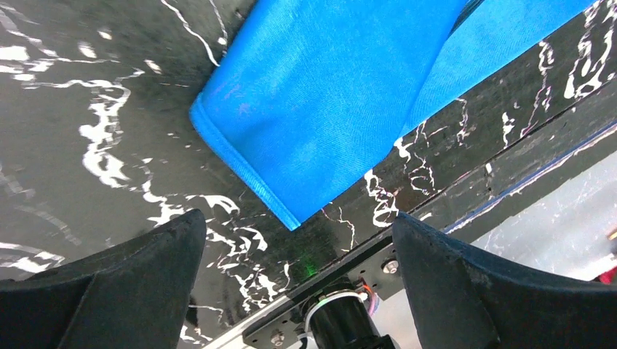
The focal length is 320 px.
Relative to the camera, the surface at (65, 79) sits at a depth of 15.0 centimetres.
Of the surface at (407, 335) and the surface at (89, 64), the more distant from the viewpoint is the surface at (407, 335).
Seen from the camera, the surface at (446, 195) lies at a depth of 31.2 centimetres.
